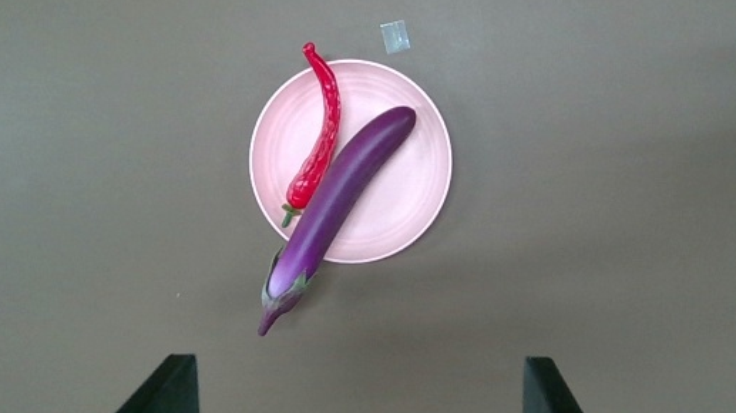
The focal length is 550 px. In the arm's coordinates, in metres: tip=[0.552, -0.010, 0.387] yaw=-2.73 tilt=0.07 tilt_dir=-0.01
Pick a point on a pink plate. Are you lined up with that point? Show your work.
Pink plate: at (400, 202)
Spot straight below the gripper: (411, 200)
Gap right in the picture ≈ -0.011 m
Gap up in the picture ≈ -0.003 m
Picture right, in the arm's axes = (cos(yaw), sin(yaw)) = (cos(-2.73), sin(-2.73)) = (-0.916, -0.400)
Picture up, in the arm's axes = (-sin(yaw), cos(yaw)) = (0.400, -0.916)
Move = gap right × picture right + gap up × picture up = -0.011 × (-0.916, -0.400) + (-0.003) × (0.400, -0.916) = (0.009, 0.007) m
New position = tip + move = (0.552, -0.010) + (0.009, 0.007) = (0.561, -0.003) m
Length of the move = √(0.009² + 0.007²) = 0.011 m
Lined up (within 0.02 m)? 0.011 < 0.02, so yes
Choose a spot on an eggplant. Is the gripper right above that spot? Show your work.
Eggplant: at (375, 143)
Spot straight below the gripper: (411, 200)
Gap right in the picture ≈ -0.032 m
Gap up in the picture ≈ 0.057 m
Picture right, in the arm's axes = (cos(yaw), sin(yaw)) = (cos(-2.73), sin(-2.73)) = (-0.916, -0.400)
Picture up, in the arm's axes = (-sin(yaw), cos(yaw)) = (0.400, -0.916)
Move = gap right × picture right + gap up × picture up = -0.032 × (-0.916, -0.400) + 0.057 × (0.400, -0.916) = (0.052, -0.039) m
New position = tip + move = (0.552, -0.010) + (0.052, -0.039) = (0.604, -0.049) m
Length of the move = √(0.052² + (-0.039)²) = 0.065 m
Lined up (within 0.02 m)? 0.065 ≥ 0.02, so no
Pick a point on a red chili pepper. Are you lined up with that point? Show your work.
Red chili pepper: at (299, 192)
Spot straight below the gripper: (411, 200)
Gap right in the picture ≈ -0.108 m
Gap up in the picture ≈ 0.010 m
Picture right, in the arm's axes = (cos(yaw), sin(yaw)) = (cos(-2.73), sin(-2.73)) = (-0.916, -0.400)
Picture up, in the arm's axes = (-sin(yaw), cos(yaw)) = (0.400, -0.916)
Move = gap right × picture right + gap up × picture up = -0.108 × (-0.916, -0.400) + 0.010 × (0.400, -0.916) = (0.103, 0.034) m
New position = tip + move = (0.552, -0.010) + (0.103, 0.034) = (0.655, 0.024) m
Length of the move = √(0.103² + 0.034²) = 0.108 m
Lined up (within 0.02 m)? 0.108 ≥ 0.02, so no
